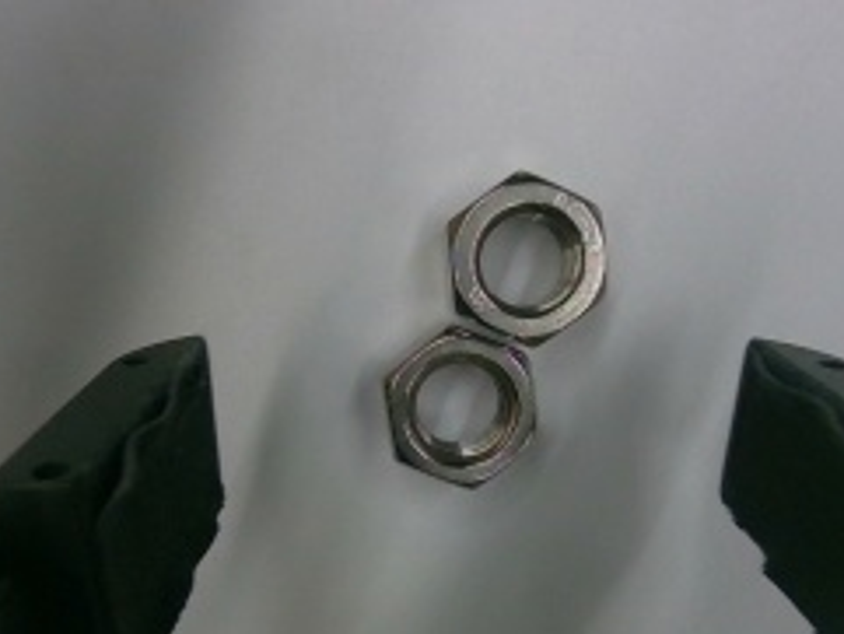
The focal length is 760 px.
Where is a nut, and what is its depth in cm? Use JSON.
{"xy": [527, 197], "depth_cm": 10.4}
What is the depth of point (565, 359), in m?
0.119
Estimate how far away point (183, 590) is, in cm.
9.0
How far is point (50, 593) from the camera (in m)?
0.072
